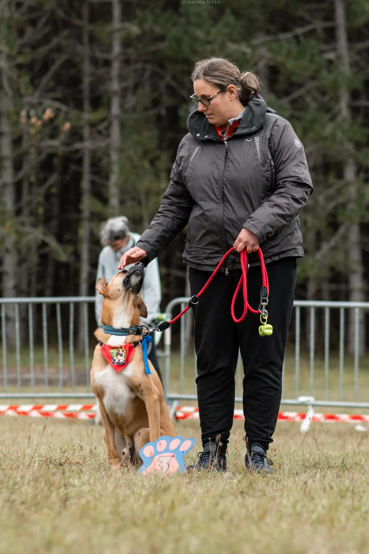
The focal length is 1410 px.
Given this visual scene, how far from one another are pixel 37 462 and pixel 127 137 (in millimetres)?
23408

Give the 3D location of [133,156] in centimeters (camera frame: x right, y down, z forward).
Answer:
(-106, -247, 2903)

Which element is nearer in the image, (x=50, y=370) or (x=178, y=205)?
(x=178, y=205)

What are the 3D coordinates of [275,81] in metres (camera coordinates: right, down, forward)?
(2.12, -4.57, 33.02)

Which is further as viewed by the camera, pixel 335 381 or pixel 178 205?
pixel 335 381

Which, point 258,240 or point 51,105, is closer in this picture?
point 258,240

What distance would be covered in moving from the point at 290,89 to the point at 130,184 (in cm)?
576

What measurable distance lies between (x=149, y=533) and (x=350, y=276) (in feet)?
84.8

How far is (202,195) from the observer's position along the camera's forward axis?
7.57 meters

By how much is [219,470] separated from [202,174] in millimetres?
1577

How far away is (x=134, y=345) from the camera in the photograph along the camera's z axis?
8.19 meters

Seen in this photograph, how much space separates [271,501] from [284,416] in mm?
7982

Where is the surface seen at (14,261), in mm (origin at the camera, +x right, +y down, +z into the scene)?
(-3784, -340, 31392)

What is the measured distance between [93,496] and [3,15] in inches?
983

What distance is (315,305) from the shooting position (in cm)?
1471

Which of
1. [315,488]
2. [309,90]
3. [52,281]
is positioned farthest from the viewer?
[52,281]

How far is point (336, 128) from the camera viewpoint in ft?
90.1

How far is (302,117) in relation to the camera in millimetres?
27414

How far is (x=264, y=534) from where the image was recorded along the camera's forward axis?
15.9ft

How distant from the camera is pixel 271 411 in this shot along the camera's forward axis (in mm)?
7716

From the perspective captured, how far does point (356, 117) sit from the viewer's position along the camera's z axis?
3168 cm

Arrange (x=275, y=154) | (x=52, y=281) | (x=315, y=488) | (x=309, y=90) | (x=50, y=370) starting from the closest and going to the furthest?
(x=315, y=488) → (x=275, y=154) → (x=50, y=370) → (x=309, y=90) → (x=52, y=281)

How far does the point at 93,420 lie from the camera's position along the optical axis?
49.3 ft
